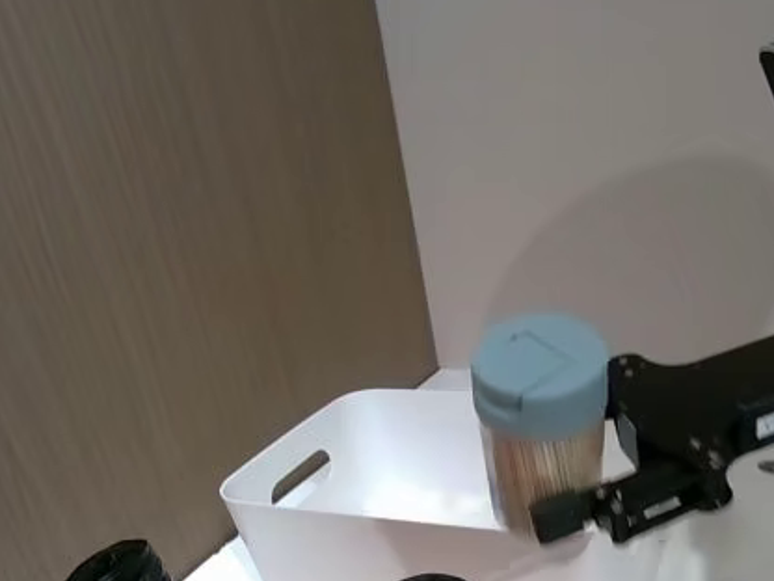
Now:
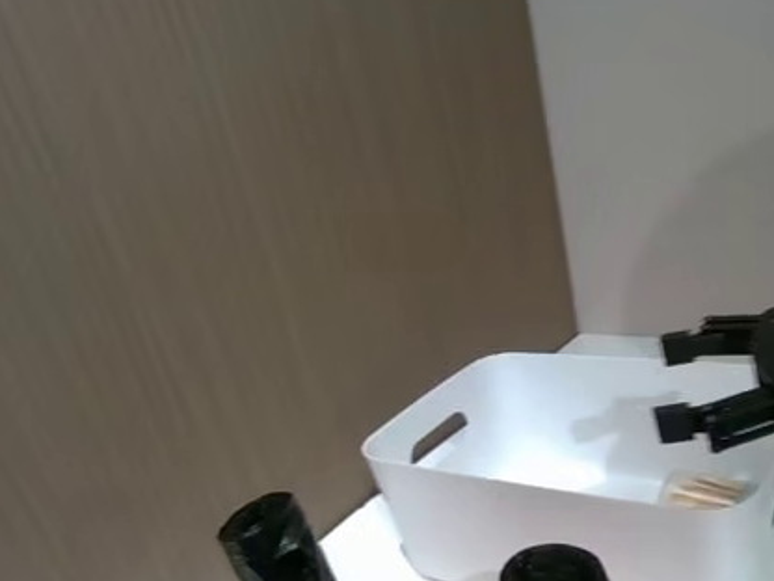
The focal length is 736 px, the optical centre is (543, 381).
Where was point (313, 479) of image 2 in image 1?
[163, 525]
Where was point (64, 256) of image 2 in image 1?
out of view
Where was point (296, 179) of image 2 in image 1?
[144, 210]
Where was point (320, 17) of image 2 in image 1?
[171, 46]
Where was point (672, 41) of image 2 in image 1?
[527, 90]
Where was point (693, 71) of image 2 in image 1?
[547, 119]
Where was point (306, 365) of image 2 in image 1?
[154, 405]
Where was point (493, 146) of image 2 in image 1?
[353, 182]
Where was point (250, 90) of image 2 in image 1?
[93, 116]
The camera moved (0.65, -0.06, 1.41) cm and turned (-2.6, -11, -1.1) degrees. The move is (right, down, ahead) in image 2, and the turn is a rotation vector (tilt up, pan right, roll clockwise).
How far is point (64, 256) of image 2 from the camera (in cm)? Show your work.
Match in image 1: out of view, so can't triangulate
Estimated depth ~ 45.8 cm
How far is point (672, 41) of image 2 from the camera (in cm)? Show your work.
Match in image 1: (527, 90)
Lens distortion: small
With the camera's turn undone = (527, 90) rotated by (2.6, 11, 1.1) degrees = (677, 47)
Shift in y = 47 - 41 = 6 px, too small to triangulate
Estimated depth ~ 77.3 cm
